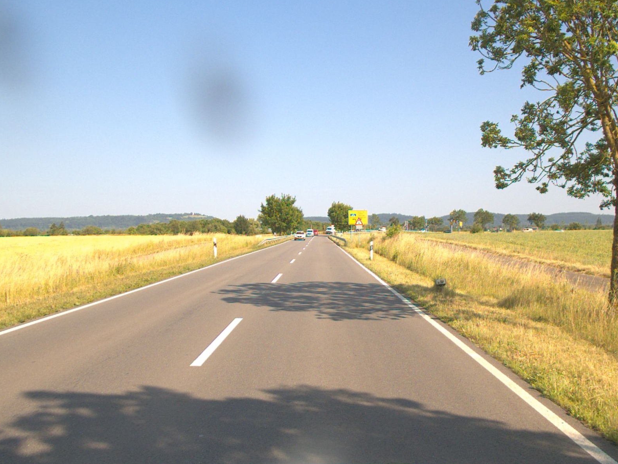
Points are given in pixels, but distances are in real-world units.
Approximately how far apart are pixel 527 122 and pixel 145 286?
1126 centimetres

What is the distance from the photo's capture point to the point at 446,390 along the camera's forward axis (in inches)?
243

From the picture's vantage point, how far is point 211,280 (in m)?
20.2

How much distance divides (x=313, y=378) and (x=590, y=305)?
8057 mm

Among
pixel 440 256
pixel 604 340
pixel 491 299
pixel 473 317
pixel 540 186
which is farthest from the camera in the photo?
pixel 440 256

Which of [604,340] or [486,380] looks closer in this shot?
[486,380]

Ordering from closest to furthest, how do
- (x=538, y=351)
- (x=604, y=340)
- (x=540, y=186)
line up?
(x=538, y=351)
(x=604, y=340)
(x=540, y=186)

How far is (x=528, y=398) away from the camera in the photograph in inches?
228

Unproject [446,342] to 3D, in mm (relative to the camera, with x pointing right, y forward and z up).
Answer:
(1955, 8950, -1492)

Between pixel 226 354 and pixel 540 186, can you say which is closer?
pixel 226 354

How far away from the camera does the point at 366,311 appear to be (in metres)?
12.4

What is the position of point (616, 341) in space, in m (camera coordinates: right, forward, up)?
(4.64, 9.39, -1.57)

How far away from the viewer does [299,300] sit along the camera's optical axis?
14452 millimetres

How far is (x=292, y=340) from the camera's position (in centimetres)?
905

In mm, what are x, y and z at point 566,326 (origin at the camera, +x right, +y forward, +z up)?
(4473, 10822, -1564)

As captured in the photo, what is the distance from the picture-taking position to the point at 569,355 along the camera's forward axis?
26.4ft

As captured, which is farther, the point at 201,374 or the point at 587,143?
the point at 587,143

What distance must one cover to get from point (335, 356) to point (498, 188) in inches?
254

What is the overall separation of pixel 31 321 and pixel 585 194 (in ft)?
37.4

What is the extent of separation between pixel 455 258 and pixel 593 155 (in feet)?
42.3

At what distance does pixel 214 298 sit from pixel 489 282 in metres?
8.30

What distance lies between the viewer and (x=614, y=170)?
1095cm

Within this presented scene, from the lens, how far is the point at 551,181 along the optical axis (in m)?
12.9
